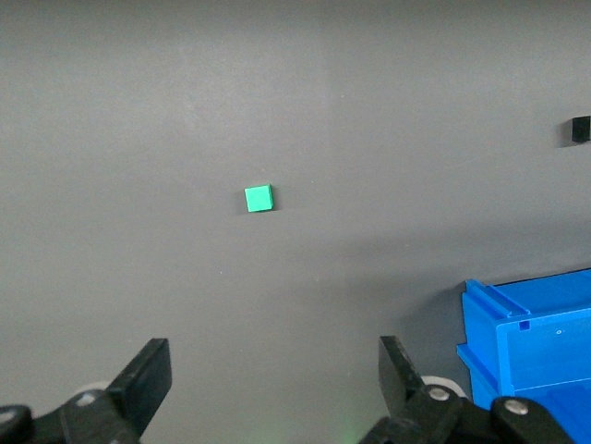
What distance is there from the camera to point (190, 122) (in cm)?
54.9

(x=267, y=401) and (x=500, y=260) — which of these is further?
(x=267, y=401)

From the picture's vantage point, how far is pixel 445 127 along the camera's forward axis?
545mm

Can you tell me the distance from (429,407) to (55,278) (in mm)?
674

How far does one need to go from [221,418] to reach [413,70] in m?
0.672

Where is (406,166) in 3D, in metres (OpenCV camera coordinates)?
(0.169, -0.092, 0.558)

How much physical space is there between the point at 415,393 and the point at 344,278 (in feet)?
1.597

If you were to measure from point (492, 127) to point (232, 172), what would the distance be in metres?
0.408

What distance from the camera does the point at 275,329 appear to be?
2.019 ft

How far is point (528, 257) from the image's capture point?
58.5cm

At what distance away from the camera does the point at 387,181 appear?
0.563 m

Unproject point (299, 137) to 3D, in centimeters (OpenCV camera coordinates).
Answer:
(0.2, -13.6, 55.1)

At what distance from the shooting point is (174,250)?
0.590 meters

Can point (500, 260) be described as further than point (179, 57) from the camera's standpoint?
Yes

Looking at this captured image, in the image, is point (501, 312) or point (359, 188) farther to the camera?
point (359, 188)

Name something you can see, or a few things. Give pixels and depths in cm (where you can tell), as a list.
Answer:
- green cube (259,197): 53.7 cm
- black cube (578,129)

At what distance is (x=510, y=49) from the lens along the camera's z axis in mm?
523

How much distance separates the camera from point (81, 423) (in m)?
0.095
